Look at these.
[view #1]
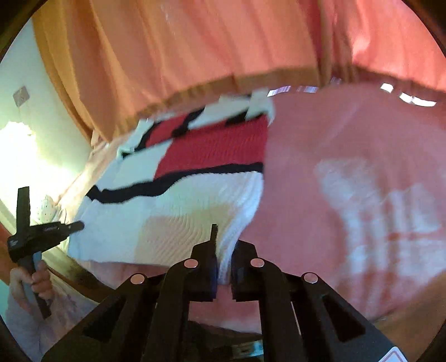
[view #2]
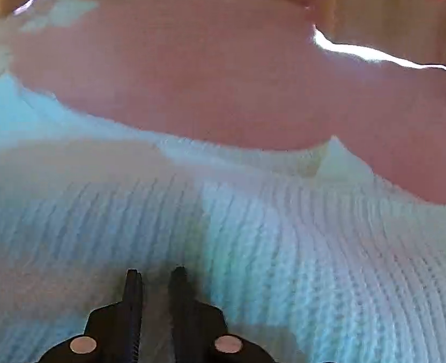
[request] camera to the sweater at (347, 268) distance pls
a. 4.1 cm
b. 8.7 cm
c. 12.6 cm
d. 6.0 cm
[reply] c.
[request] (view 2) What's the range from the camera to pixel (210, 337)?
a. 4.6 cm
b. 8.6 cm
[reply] b.
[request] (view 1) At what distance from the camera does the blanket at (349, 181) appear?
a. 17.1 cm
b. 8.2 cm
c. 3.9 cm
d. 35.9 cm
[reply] a.
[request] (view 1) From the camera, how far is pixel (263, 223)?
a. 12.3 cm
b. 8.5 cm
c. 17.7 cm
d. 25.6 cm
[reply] c.
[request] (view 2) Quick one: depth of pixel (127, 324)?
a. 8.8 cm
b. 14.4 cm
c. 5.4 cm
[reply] a.
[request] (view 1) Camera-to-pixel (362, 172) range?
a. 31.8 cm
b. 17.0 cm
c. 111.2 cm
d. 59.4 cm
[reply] b.
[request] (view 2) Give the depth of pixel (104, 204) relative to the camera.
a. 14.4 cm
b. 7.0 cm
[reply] a.
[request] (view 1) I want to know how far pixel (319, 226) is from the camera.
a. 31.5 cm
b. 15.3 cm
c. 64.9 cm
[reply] b.
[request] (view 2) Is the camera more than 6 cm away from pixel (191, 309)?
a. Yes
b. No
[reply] a.
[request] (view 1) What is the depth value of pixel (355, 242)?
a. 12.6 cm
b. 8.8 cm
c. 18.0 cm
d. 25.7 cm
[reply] a.
